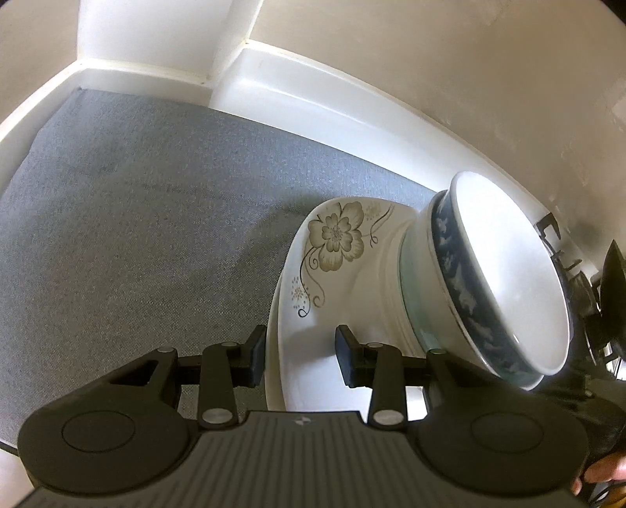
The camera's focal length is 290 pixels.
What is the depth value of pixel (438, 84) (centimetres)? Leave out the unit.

34.7

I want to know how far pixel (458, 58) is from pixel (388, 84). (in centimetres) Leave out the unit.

12.1

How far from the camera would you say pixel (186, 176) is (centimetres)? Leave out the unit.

22.4

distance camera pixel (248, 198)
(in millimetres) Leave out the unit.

238

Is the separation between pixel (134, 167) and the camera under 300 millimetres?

Yes.

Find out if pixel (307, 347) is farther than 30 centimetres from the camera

No.

